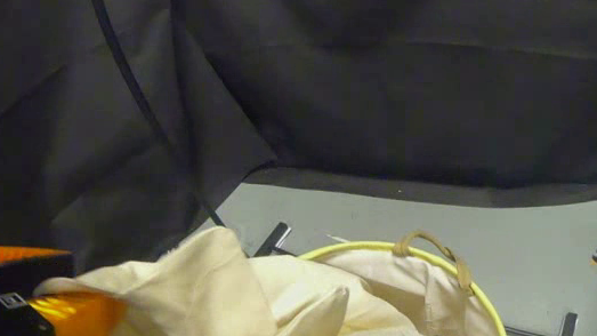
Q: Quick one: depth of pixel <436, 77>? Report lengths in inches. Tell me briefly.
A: The camera is 28.7 inches from pixel <436, 77>.
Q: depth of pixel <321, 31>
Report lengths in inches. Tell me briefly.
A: The depth is 29.6 inches.
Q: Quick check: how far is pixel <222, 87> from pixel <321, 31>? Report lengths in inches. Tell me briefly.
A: approx 14.9 inches
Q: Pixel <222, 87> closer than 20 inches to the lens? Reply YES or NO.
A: NO
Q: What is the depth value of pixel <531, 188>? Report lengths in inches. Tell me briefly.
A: It's roughly 33.4 inches from the lens.
